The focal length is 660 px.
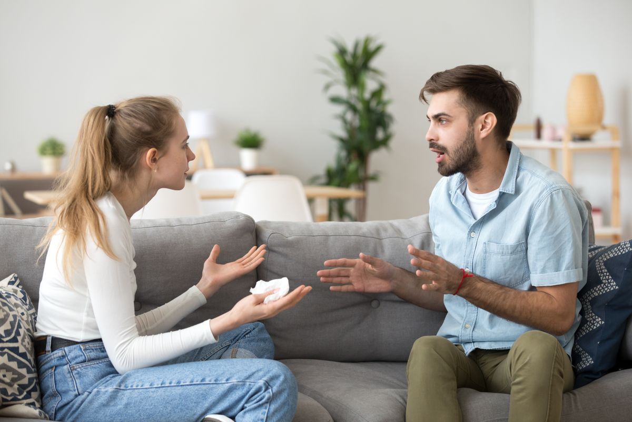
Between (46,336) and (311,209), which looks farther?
(311,209)

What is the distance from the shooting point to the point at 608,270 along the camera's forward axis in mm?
1844

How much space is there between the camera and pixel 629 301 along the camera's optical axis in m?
1.81

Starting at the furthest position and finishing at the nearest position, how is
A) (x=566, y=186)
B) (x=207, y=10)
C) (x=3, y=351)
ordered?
(x=207, y=10)
(x=566, y=186)
(x=3, y=351)

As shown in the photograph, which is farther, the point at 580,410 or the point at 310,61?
the point at 310,61

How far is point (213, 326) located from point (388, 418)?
50 centimetres

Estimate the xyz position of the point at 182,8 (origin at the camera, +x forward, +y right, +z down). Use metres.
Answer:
(5.99, -1.22, -1.85)

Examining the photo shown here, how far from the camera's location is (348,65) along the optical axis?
5.86m

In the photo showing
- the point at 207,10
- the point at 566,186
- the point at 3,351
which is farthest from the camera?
the point at 207,10

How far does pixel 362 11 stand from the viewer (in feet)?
21.0

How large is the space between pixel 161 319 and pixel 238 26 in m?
4.80

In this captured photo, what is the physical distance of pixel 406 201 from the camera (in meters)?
6.81

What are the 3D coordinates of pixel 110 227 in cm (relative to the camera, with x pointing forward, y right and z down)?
(154, -48, 4)

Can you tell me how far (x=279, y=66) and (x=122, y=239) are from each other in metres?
4.93

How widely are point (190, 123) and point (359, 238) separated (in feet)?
13.0

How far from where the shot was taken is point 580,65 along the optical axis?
5539 millimetres

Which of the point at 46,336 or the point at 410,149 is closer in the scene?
the point at 46,336

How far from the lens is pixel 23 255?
6.12 ft

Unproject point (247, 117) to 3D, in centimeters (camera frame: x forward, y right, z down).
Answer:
(623, -65, -89)

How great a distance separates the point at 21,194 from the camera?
5492 mm

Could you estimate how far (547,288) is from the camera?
175 cm

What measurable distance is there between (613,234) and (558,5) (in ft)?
7.34

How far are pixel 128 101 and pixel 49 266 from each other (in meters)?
0.46
